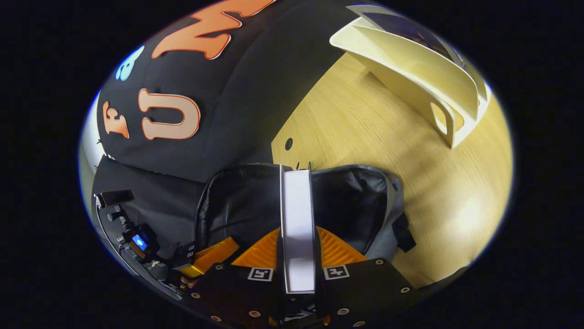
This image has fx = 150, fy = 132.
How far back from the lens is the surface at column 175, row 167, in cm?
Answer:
roughly 67.9 cm
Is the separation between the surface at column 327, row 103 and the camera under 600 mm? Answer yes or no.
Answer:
yes
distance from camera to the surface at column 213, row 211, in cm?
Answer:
roughly 17.2 cm
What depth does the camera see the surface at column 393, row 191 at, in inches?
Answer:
roughly 7.6 in
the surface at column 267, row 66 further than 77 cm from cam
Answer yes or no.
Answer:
no
